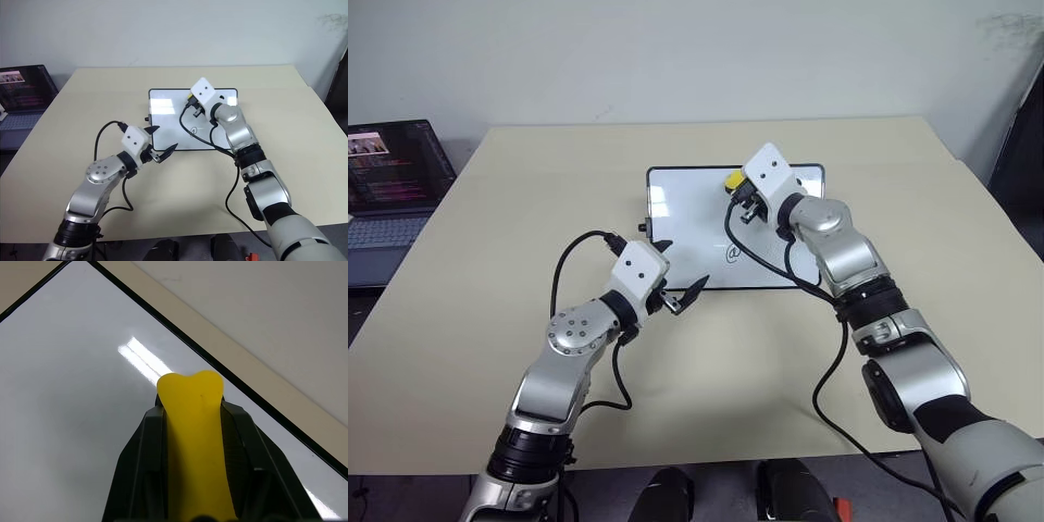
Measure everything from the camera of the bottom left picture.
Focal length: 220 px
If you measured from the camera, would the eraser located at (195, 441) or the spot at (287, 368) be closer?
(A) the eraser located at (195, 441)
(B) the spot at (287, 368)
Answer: A
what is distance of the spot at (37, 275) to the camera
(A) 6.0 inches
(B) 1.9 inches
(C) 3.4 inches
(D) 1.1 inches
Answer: A
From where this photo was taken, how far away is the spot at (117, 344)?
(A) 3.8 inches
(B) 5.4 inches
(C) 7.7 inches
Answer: B
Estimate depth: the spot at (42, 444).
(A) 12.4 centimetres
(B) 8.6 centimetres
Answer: A
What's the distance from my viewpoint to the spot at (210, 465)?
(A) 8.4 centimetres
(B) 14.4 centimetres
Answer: A
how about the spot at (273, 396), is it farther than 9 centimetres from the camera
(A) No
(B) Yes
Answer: B
